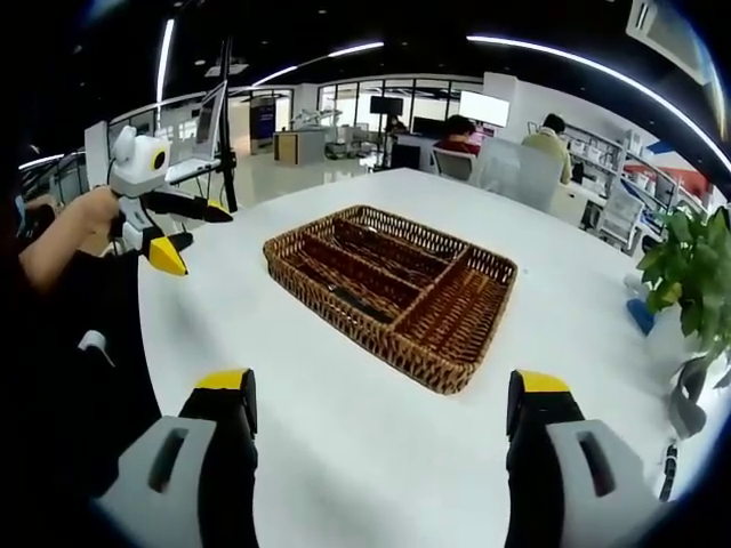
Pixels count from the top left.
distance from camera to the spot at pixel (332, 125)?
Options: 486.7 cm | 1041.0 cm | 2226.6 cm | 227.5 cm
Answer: 486.7 cm
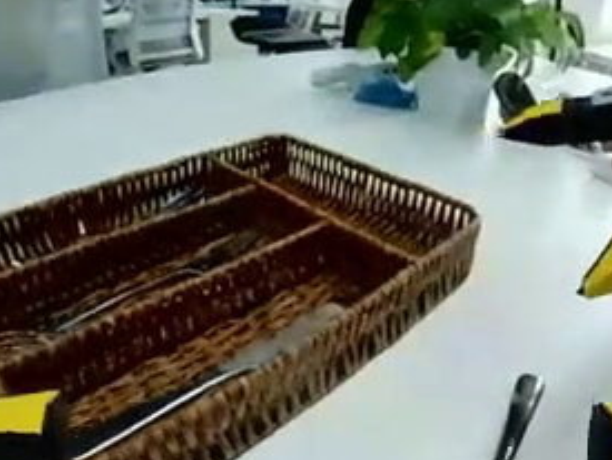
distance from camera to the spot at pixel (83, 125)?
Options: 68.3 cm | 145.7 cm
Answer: 68.3 cm
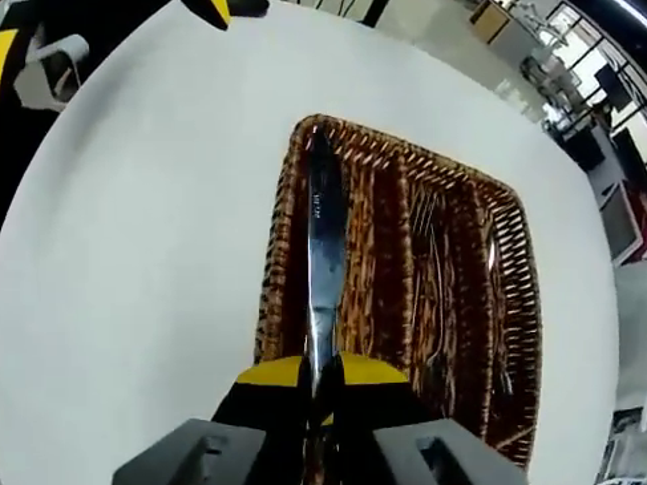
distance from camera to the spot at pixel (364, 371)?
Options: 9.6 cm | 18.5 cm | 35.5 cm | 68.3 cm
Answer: 9.6 cm
